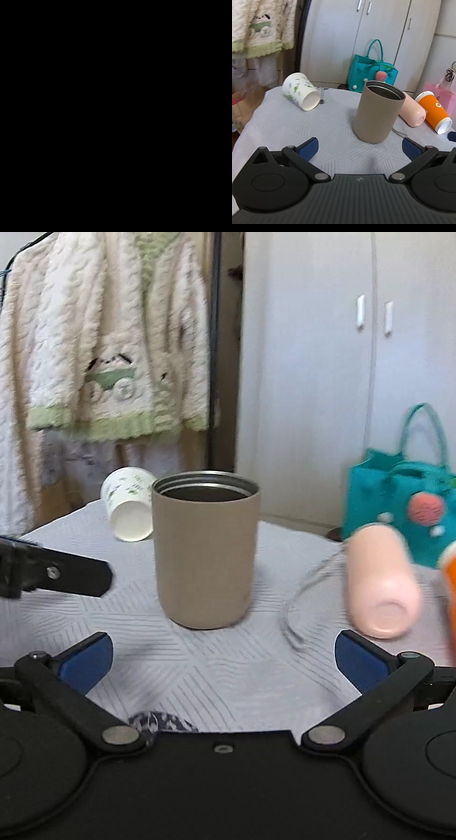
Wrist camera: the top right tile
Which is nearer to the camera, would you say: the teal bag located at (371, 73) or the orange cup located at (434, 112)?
the orange cup
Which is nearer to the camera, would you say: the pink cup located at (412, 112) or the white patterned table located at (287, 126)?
the white patterned table
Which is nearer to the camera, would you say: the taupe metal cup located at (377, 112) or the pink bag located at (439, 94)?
the taupe metal cup
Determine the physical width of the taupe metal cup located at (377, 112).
roughly 7.1 centimetres
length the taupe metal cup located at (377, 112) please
roughly 12.0 centimetres
